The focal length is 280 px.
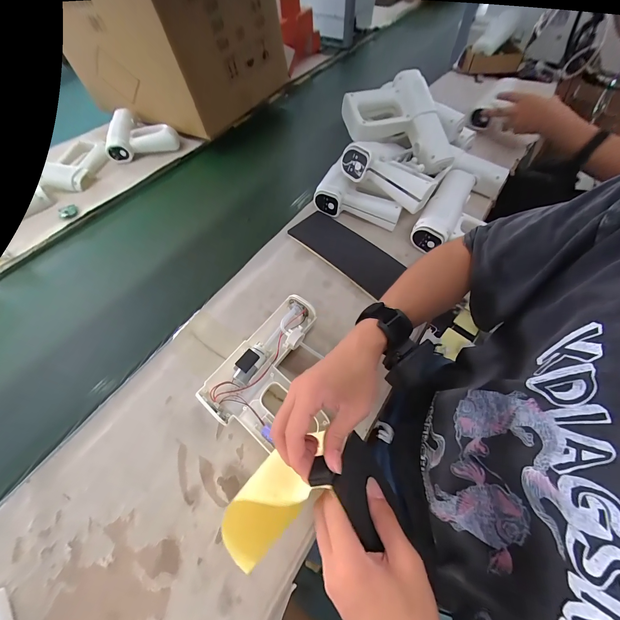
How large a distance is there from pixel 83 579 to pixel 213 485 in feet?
0.520

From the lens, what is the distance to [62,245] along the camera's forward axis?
646 millimetres

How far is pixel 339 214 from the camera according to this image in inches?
24.02

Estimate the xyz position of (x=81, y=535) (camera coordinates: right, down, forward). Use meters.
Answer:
(-0.274, 0.269, 0.341)

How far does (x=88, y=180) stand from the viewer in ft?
2.286

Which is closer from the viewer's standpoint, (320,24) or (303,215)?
(303,215)

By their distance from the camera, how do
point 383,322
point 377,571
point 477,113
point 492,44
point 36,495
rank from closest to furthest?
point 377,571 < point 383,322 < point 36,495 < point 477,113 < point 492,44

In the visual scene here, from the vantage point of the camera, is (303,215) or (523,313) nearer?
(523,313)

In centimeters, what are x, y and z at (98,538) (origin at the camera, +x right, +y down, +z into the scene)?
(-25.2, 27.2, 34.0)

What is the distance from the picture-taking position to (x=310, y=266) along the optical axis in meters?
0.545

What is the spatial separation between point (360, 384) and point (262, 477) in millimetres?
135

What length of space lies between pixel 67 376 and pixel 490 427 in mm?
849

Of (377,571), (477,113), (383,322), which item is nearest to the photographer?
(377,571)

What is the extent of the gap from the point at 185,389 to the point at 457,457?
37.8 centimetres

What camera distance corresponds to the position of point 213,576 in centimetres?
32.2

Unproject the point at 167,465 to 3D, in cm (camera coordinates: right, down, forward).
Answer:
(-19.0, 20.8, 38.2)

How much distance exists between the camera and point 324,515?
240 mm

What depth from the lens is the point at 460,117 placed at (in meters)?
0.627

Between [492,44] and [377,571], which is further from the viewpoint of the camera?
[492,44]

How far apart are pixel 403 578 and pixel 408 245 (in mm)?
518

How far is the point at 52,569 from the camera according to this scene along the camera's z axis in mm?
324

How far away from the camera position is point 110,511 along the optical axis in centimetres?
35.5

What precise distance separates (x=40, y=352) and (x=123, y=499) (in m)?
0.487
